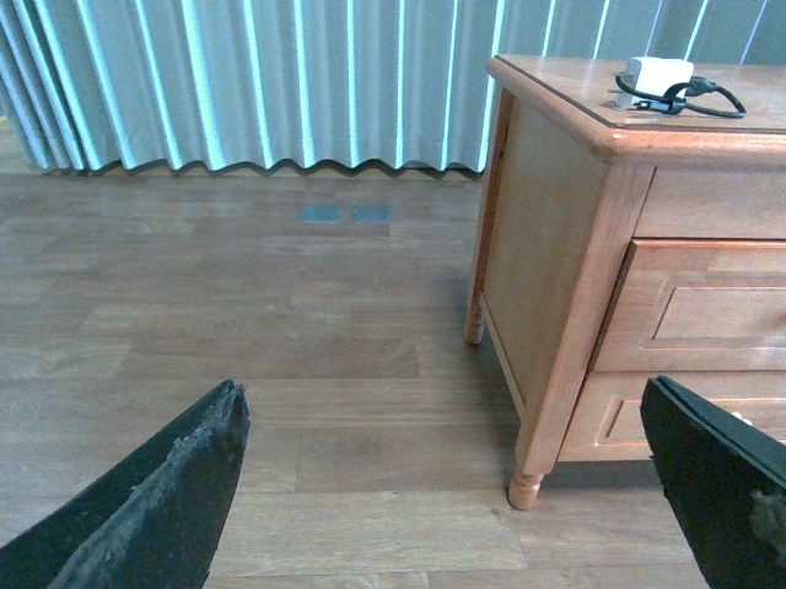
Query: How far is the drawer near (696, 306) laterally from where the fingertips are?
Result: 0.268 metres to the right
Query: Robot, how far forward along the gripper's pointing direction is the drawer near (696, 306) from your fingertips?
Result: 0.303 metres
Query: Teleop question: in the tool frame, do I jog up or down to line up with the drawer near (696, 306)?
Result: down
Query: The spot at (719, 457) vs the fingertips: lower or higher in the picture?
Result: lower
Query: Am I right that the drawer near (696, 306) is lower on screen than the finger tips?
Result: no
